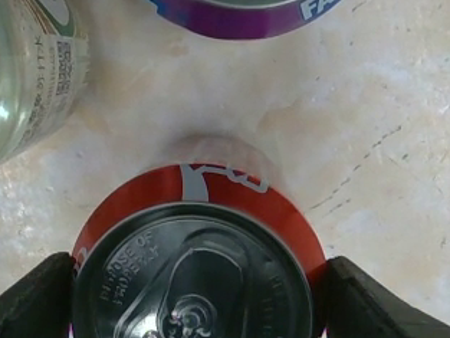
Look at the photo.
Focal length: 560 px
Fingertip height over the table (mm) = 89
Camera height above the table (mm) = 228
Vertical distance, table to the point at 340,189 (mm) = 0
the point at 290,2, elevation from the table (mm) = 109
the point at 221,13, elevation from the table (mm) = 108
